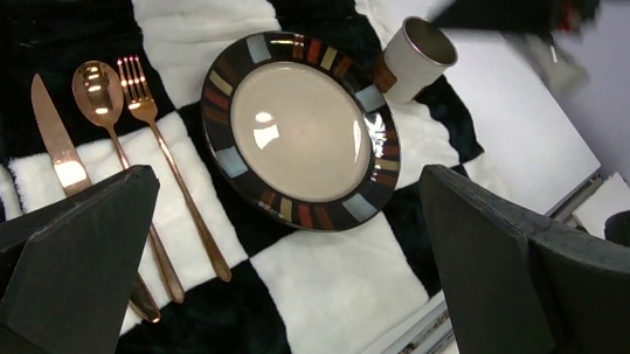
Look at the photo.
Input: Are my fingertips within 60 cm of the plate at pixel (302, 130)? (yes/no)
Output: Yes.
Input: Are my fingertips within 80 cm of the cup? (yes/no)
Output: Yes.
